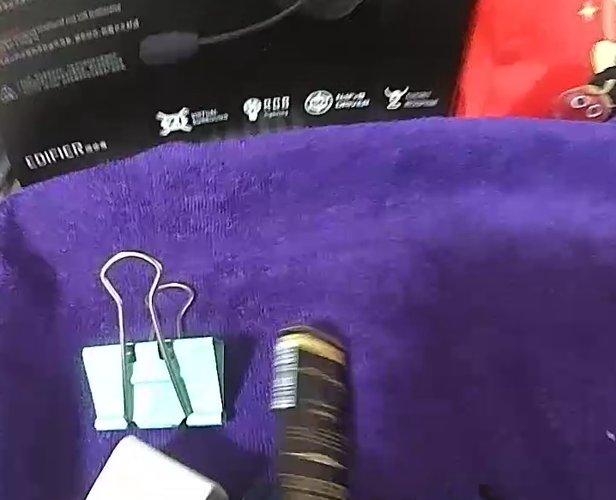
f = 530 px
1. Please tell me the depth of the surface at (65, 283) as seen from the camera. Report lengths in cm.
17.2
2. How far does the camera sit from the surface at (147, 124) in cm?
21.9
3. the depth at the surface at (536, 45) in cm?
19.6
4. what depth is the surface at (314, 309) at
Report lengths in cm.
17.5
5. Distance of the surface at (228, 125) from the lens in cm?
22.9
